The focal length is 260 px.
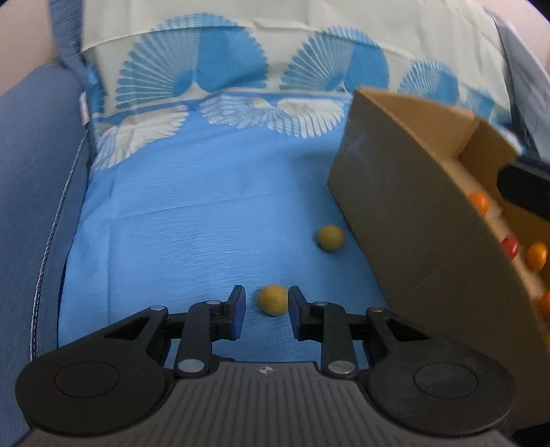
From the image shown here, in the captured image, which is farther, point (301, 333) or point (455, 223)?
point (455, 223)

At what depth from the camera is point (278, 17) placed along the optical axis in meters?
0.338

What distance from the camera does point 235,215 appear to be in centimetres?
27.7

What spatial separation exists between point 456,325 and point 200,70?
0.490 meters

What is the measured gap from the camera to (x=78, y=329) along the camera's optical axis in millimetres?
181

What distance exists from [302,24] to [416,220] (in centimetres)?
41.1

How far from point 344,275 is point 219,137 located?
264 millimetres

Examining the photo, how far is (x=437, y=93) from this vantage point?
51.9 centimetres

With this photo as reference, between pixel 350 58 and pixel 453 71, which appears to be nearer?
pixel 350 58

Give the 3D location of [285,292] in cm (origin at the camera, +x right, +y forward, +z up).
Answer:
(1.5, 20.9, -5.2)

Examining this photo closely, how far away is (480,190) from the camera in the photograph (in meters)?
0.312

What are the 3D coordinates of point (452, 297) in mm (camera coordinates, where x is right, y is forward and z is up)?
(139, 151, -51)

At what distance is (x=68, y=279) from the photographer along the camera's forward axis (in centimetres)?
21.0

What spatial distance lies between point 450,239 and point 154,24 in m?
0.482

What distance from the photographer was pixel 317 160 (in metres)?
0.347

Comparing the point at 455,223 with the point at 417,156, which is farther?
the point at 417,156

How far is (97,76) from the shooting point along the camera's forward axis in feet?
0.995

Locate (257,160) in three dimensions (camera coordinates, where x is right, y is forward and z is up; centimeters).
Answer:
(-1.4, 33.4, 9.3)

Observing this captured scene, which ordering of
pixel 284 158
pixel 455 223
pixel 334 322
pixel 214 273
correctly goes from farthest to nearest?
pixel 284 158
pixel 214 273
pixel 455 223
pixel 334 322

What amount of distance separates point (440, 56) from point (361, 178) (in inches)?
22.80

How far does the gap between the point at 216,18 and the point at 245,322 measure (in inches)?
17.75

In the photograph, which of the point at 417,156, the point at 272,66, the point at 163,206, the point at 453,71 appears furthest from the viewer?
the point at 453,71

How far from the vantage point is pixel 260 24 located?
34.1 cm
